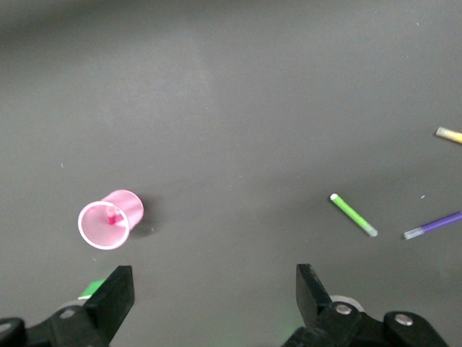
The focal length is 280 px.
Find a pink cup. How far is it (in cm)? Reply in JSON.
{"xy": [108, 220], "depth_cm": 56.3}
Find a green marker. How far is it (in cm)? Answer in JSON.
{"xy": [336, 199], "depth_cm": 57.3}
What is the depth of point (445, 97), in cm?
54.2
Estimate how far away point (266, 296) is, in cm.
63.0
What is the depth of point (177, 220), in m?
0.593
